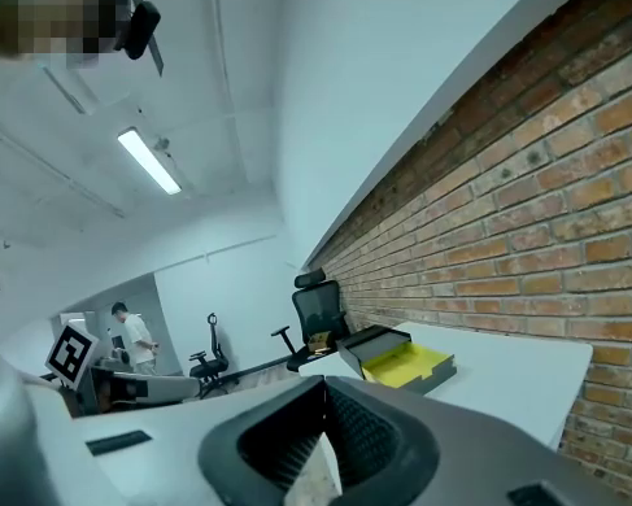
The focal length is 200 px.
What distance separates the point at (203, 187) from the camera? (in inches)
120.4 in
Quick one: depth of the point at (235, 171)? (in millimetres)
2983 mm
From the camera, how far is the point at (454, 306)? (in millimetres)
610 mm
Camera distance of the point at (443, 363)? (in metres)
0.367 m
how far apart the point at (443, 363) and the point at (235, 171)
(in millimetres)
3438 mm
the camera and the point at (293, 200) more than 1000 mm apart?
Yes
